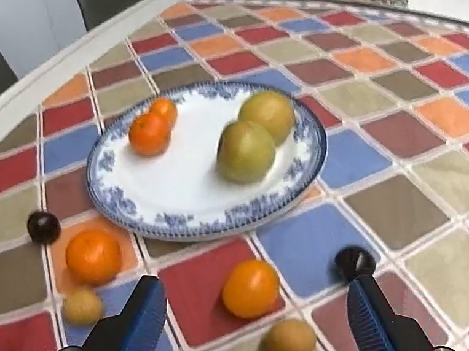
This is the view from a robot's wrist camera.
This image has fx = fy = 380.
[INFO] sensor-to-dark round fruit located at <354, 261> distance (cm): 22.6
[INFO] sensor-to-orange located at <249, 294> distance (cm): 21.3
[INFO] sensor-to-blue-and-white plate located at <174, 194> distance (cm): 30.5
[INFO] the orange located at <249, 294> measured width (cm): 3.2
